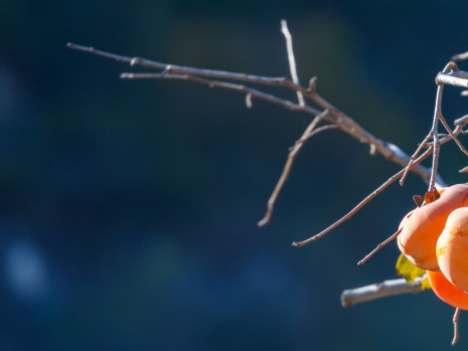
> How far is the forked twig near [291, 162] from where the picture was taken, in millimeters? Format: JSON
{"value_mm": 857}
